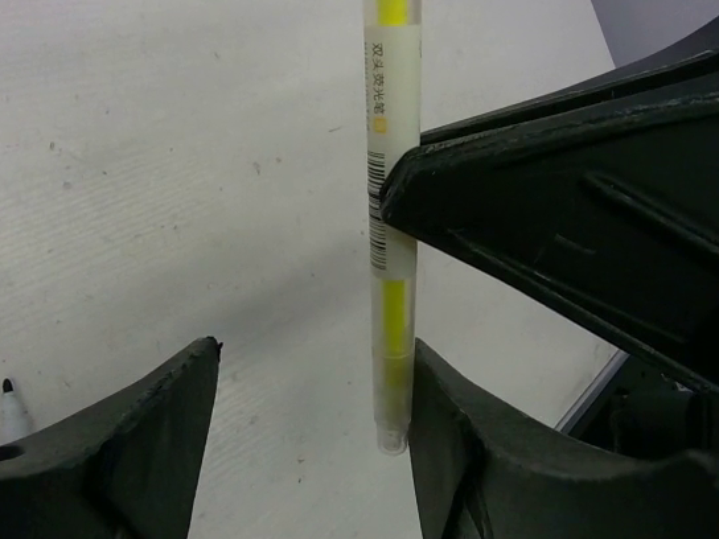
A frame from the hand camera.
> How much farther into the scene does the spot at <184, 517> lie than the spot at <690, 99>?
0.029 meters.
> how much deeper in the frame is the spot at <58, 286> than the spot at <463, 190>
0.128 meters.
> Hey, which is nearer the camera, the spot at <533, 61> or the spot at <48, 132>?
The spot at <48, 132>.
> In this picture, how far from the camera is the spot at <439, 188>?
0.092 meters.
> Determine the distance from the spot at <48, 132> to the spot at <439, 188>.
0.209 meters.
